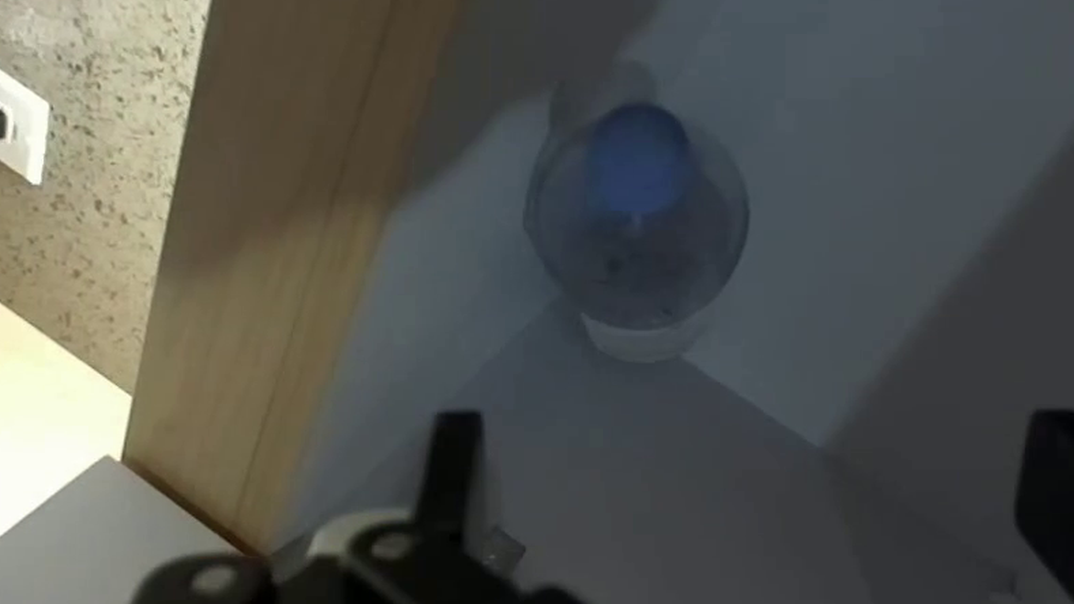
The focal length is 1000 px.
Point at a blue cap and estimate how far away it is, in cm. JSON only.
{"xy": [637, 154], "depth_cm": 29.3}
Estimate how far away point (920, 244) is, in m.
0.490
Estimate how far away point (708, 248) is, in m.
0.352
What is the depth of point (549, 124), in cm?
35.5
